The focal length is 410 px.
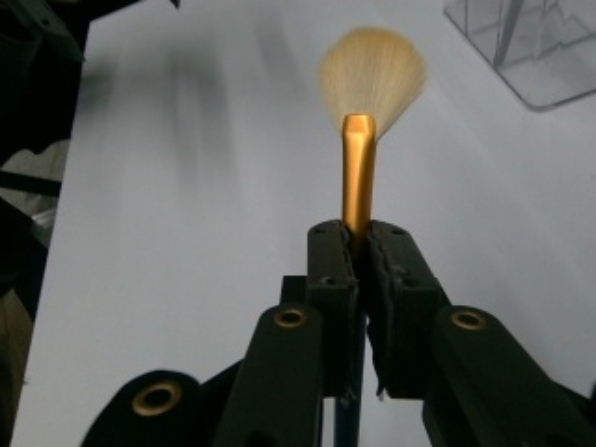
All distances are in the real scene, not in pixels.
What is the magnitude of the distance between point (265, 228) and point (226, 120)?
10.8 centimetres

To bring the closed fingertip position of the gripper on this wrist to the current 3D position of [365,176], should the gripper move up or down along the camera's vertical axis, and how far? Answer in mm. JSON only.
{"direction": "up", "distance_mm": 17}

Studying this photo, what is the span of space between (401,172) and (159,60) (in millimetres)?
270

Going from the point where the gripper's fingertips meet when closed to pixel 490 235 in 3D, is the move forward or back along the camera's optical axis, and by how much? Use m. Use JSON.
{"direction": "forward", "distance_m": 0.066}

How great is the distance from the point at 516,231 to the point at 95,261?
233 millimetres

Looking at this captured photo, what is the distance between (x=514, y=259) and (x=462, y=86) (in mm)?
119

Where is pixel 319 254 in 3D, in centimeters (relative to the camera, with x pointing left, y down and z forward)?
(-0.5, 0.6, 8.4)

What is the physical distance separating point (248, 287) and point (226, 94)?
17.0 centimetres

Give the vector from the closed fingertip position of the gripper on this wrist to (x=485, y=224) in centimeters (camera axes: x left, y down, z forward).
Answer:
(-7.2, -0.6, 7.0)

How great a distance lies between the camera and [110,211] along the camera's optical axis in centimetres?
27.3

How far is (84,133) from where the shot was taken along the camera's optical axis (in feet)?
1.12

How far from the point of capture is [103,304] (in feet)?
0.75

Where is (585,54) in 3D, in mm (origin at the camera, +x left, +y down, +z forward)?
(-144, -85, 196)

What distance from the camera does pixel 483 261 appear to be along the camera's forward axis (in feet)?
0.57

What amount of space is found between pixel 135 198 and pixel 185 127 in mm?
66

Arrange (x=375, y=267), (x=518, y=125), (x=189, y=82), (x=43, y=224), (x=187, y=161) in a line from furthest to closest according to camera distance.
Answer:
(x=43, y=224) > (x=189, y=82) > (x=187, y=161) > (x=518, y=125) > (x=375, y=267)

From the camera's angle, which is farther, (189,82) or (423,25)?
(189,82)

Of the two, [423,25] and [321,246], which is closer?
[321,246]

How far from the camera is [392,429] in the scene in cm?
14.8

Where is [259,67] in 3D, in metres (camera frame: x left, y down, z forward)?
(0.029, -0.121, 0.316)

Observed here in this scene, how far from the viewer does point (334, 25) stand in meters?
0.32

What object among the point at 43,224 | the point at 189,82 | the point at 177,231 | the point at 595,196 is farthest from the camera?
the point at 43,224

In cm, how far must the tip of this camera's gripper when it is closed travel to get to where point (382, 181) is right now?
11.2

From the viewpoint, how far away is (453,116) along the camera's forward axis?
0.23 metres

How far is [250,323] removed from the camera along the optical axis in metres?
0.19

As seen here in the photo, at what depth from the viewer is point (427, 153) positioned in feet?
0.71

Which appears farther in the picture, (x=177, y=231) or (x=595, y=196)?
(x=177, y=231)
